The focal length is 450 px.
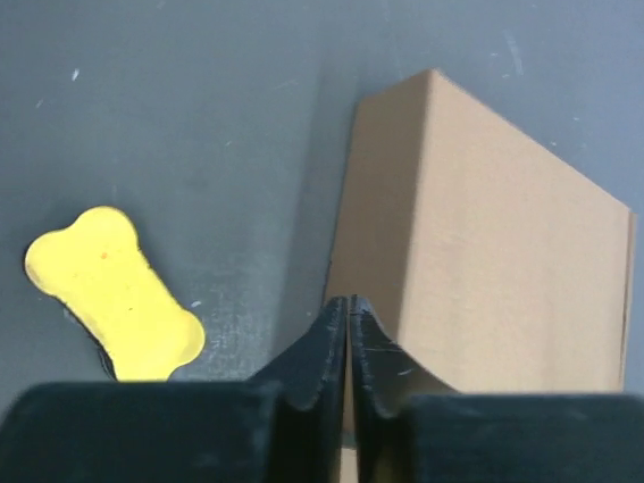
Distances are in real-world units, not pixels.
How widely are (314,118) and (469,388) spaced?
0.170m

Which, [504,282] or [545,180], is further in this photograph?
[545,180]

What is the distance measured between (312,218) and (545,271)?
153mm

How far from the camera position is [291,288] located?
0.240 meters

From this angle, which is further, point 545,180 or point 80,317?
point 545,180

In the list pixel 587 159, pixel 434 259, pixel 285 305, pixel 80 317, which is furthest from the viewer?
pixel 587 159

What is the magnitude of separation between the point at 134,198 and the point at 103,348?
2.53 inches

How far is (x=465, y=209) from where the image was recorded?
0.757 ft

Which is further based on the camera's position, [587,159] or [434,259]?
[587,159]

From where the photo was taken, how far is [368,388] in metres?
0.074

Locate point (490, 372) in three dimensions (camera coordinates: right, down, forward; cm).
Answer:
(9.3, 7.2, 23.9)

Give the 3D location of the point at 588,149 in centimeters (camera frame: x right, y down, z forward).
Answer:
(28.7, -9.9, 46.0)

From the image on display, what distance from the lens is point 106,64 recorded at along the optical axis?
19.2 cm

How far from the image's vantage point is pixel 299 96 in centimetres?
24.8

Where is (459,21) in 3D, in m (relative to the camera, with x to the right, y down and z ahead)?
(0.106, -0.169, 0.336)

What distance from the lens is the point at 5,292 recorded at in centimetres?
16.9

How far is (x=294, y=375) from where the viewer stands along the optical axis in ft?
0.269

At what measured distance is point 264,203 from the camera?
0.763 feet

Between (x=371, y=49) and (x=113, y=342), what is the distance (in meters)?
0.224

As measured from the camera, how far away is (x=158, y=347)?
181 mm

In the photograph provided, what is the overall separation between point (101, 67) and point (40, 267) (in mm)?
88

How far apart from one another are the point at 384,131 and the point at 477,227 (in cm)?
7.3

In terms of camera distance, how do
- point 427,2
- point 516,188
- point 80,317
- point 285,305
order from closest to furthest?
point 80,317 < point 285,305 < point 516,188 < point 427,2
